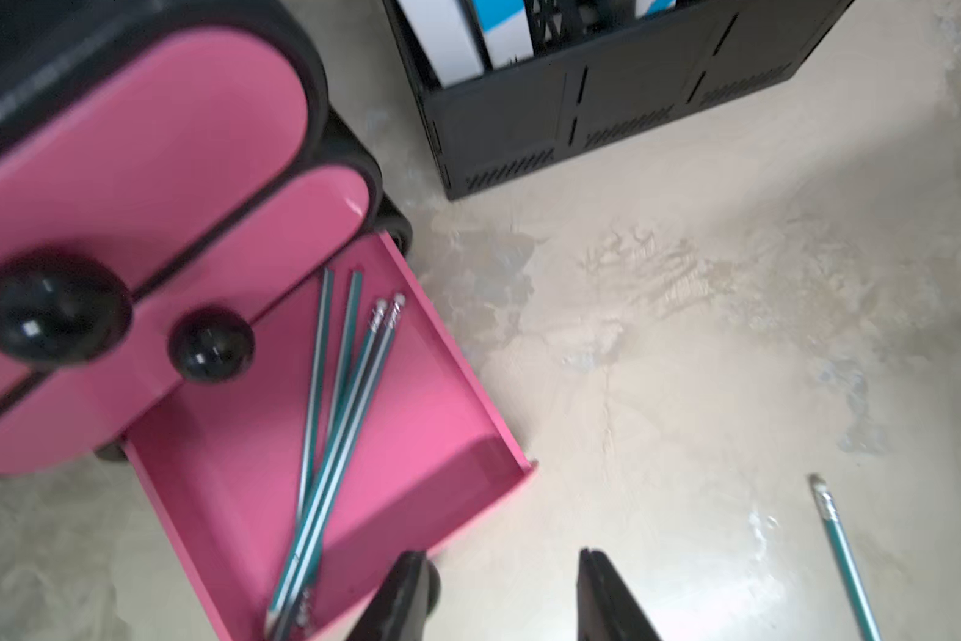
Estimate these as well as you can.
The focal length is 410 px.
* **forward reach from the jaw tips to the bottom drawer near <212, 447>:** 12.2 cm
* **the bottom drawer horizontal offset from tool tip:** left 17.0 cm
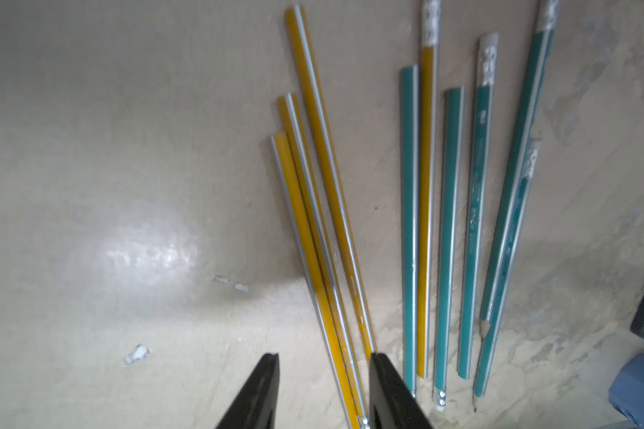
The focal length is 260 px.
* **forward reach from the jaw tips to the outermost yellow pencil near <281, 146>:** 3.6 cm
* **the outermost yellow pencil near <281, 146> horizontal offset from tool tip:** left 1.8 cm
